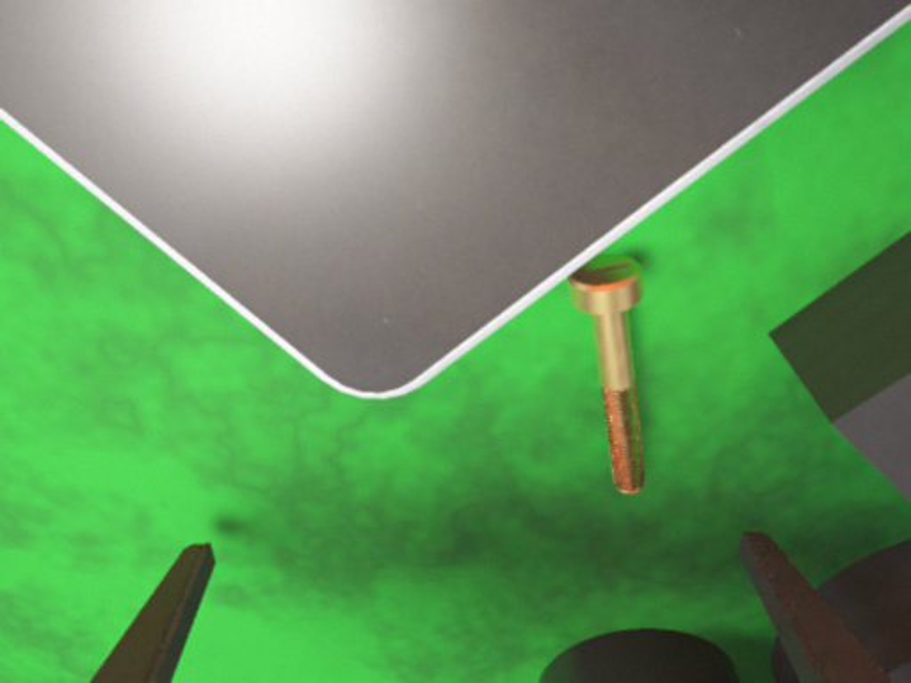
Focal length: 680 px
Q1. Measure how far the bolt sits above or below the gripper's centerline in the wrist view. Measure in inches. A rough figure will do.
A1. up 2

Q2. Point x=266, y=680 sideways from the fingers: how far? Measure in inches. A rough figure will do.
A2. left 2

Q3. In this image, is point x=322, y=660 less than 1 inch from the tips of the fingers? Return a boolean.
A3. false

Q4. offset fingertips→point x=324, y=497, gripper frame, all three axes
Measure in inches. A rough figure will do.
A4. left 1, up 0 and forward 0

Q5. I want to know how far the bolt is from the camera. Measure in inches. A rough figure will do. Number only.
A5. 3

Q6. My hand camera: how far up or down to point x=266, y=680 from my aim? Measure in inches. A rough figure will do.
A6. down 2

